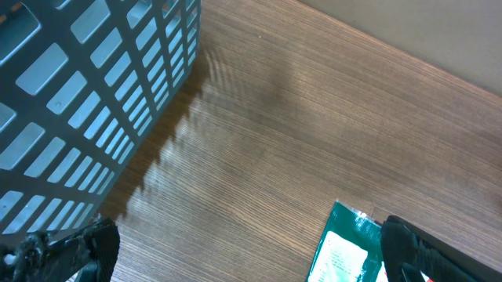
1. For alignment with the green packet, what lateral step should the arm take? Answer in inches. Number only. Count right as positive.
+4.5
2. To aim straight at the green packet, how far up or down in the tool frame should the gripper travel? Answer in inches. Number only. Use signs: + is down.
+7.4
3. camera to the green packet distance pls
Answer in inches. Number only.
11.8
